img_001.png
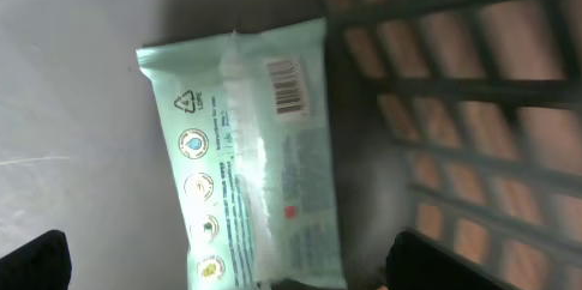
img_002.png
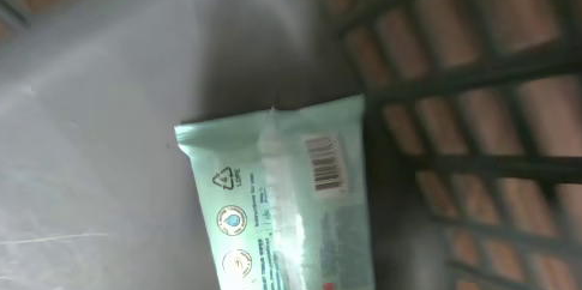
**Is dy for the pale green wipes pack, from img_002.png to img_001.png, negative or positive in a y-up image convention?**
positive

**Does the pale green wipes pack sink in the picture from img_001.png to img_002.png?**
yes

